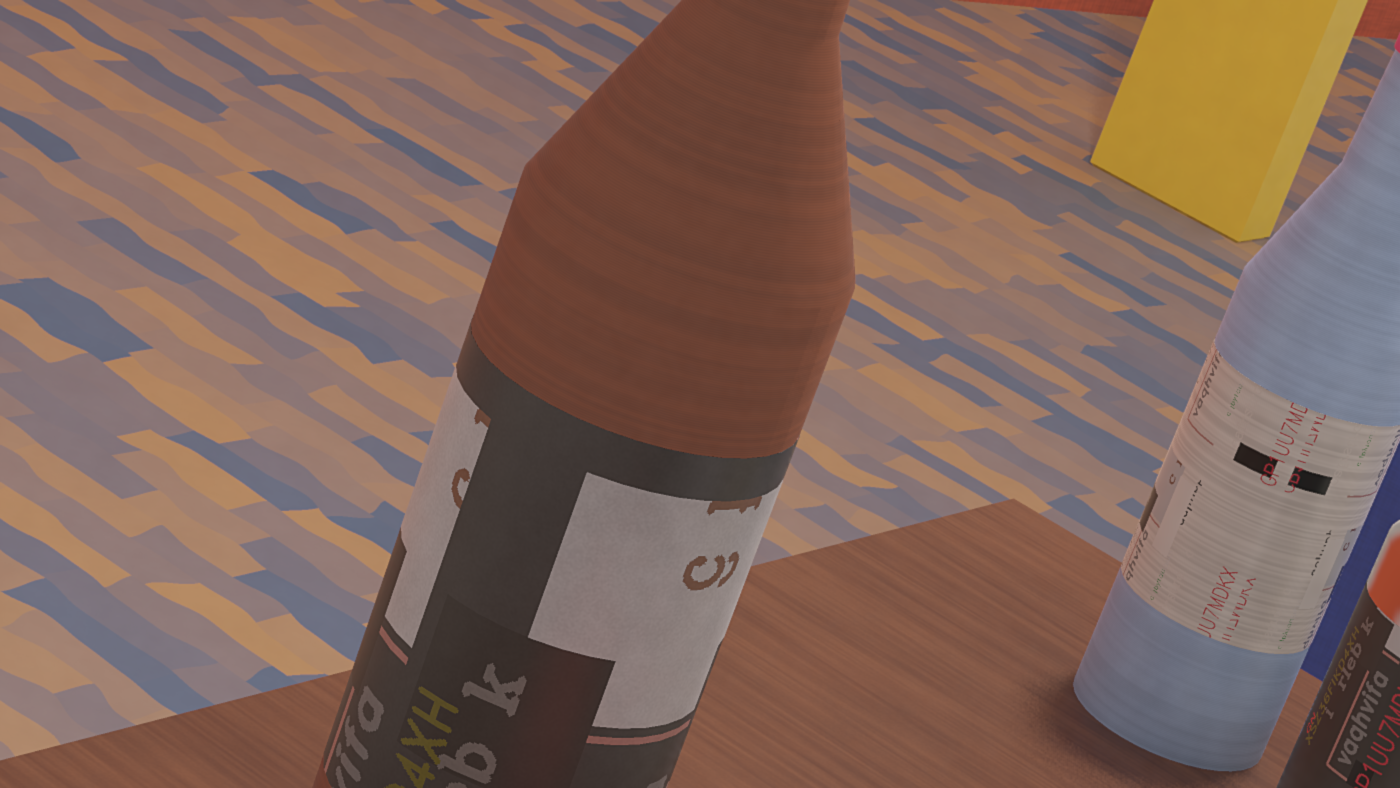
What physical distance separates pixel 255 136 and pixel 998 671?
2.417 m

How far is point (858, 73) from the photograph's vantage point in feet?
14.381

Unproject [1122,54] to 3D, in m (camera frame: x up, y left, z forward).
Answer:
(0.409, -0.509, 4.854)

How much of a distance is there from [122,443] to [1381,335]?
182.7cm

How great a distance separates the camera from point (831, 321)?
0.857 m

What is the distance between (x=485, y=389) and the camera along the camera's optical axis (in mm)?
859

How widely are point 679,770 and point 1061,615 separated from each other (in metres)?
0.224

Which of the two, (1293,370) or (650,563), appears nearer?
(650,563)

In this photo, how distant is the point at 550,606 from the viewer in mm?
859

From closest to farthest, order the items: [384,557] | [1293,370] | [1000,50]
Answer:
[1293,370] → [384,557] → [1000,50]

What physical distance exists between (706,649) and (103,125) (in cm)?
261.9

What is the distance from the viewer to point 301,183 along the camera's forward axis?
347.0 centimetres

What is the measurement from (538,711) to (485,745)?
0.014 m

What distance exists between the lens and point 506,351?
854mm

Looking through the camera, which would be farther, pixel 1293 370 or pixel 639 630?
pixel 1293 370

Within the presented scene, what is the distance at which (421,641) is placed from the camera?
2.870ft

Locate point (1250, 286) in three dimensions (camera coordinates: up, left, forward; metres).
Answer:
(0.031, -0.156, 1.145)

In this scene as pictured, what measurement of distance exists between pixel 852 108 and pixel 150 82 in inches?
36.80

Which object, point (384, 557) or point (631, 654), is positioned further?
point (384, 557)

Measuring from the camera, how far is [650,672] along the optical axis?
0.872m

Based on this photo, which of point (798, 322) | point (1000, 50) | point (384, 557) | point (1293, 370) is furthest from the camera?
point (1000, 50)

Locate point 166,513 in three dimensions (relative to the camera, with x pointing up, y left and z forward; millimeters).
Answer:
(-82, 367, 2771)

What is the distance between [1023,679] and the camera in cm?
119.2
